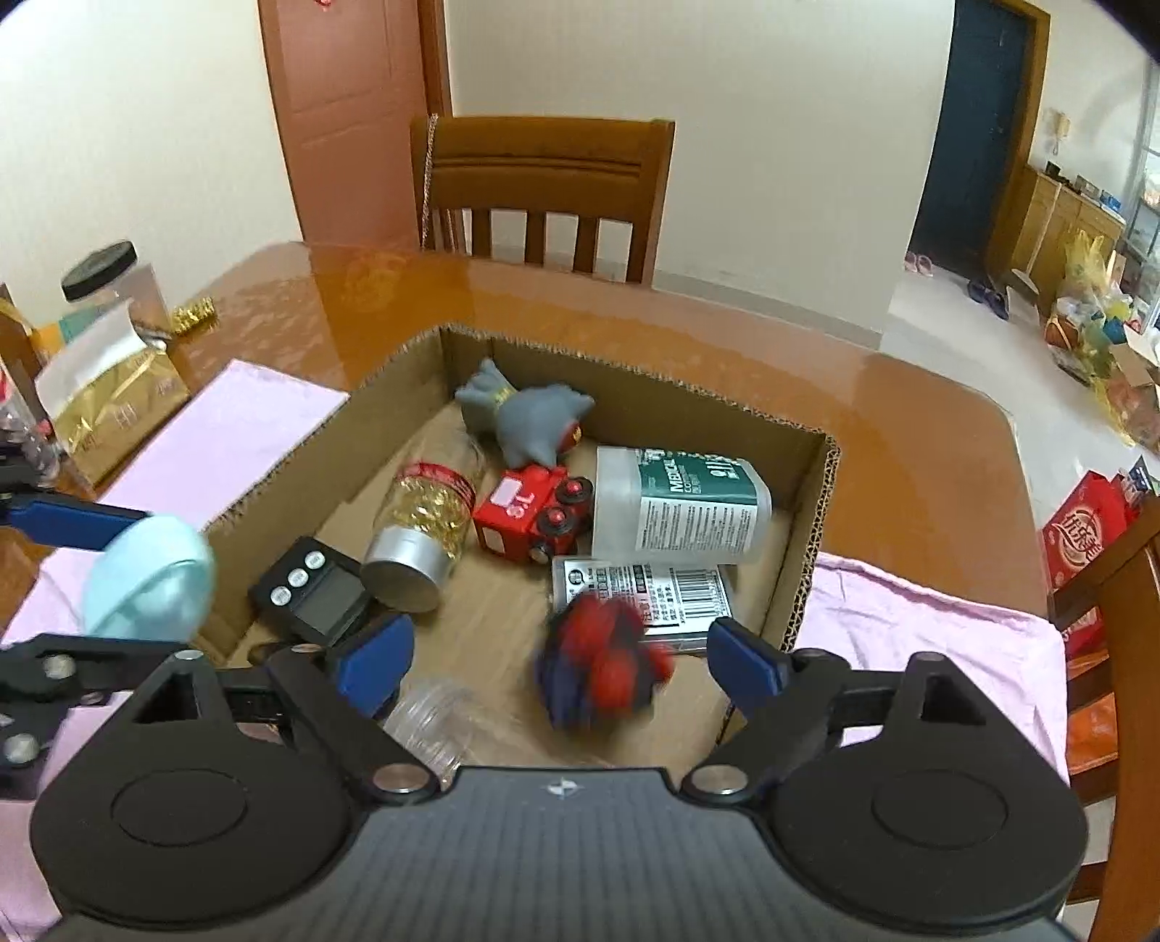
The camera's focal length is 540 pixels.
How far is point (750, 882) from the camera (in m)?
0.039
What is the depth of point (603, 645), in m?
0.196
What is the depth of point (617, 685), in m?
0.189
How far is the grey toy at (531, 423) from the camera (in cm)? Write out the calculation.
Real span ≈ 7.6 cm
Opposite edges: (456, 392), (576, 442)
Apparent span = √((576 − 456)² + (442 − 392)²) = 130 px
Depth = focal length × real span ÷ apparent span = 540 × 7.6 ÷ 130 = 31.6 cm
